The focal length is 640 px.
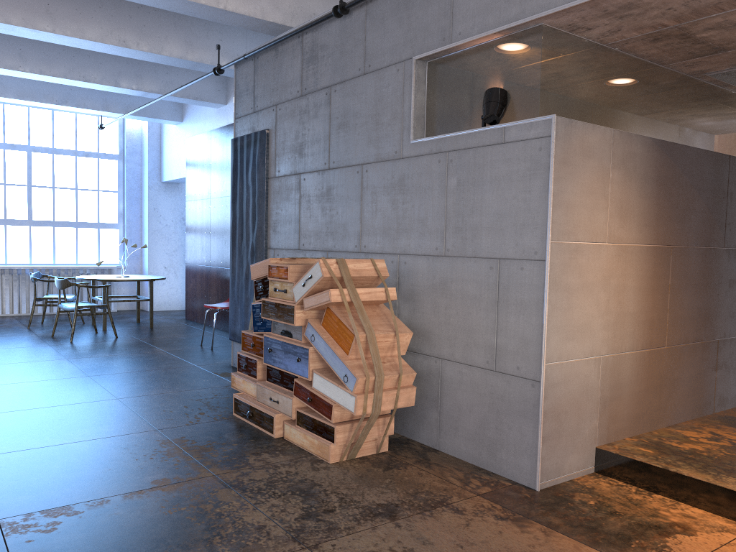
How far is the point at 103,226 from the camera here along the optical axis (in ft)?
40.0

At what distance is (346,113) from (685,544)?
3.85m

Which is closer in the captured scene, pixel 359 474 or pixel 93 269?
pixel 359 474

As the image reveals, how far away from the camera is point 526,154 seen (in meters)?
3.70

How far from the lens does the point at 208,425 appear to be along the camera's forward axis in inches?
189

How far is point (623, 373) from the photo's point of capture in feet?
13.6

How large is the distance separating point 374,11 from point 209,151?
6.06 meters

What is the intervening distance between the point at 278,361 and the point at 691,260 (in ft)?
10.0

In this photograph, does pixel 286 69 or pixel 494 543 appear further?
pixel 286 69

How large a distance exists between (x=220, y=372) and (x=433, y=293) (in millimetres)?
3296

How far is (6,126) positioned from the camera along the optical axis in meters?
11.1

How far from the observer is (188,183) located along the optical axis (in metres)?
11.0

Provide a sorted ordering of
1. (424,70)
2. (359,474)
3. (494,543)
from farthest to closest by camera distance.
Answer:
(424,70), (359,474), (494,543)

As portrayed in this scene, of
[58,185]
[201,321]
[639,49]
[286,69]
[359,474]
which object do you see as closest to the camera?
[359,474]

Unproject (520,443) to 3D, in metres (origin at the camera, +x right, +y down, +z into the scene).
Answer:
(0.75, 0.91, 3.78)

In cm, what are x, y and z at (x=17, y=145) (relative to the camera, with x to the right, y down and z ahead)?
(-666, -255, 1122)

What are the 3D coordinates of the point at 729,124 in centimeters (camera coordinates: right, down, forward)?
(270, -134, 515)

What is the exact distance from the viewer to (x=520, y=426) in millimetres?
3778

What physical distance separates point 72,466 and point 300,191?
2985 millimetres

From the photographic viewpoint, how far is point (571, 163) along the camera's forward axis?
12.0ft

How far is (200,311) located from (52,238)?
3.46m

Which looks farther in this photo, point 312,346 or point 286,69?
point 286,69

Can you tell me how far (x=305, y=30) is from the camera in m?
5.69
